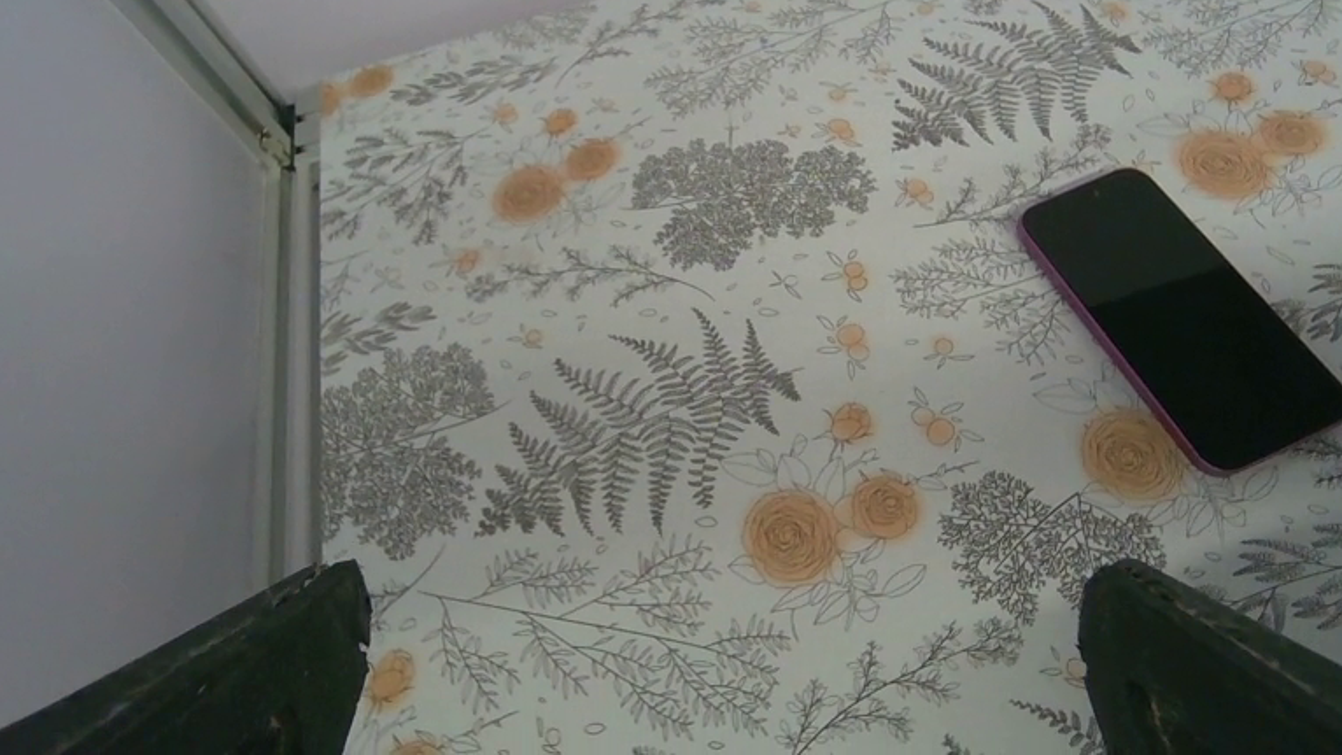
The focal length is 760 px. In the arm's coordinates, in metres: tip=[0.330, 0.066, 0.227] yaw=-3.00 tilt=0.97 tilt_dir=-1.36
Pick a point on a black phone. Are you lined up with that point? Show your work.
Black phone: pixel (1243, 395)
Spot straight below the gripper: (791, 721)
Error right in the picture ≈ 0.196 m
Error up in the picture ≈ 0.118 m
Picture right, in the arm's axes = (cos(yaw), sin(yaw)) = (cos(-3.00), sin(-3.00)) = (-0.990, -0.141)
Picture up, in the arm's axes = (-sin(yaw), cos(yaw)) = (0.141, -0.990)
Move = error right · picture right + error up · picture up = 0.196 · (-0.990, -0.141) + 0.118 · (0.141, -0.990) = (-0.177, -0.144) m
Goal = tip + move = (0.330, 0.066) + (-0.177, -0.144) = (0.153, -0.078) m
Distance to move = √((-0.177)² + (-0.144)²) = 0.228 m
Lined up (within 0.02 m)? 0.228 ≥ 0.02, so no
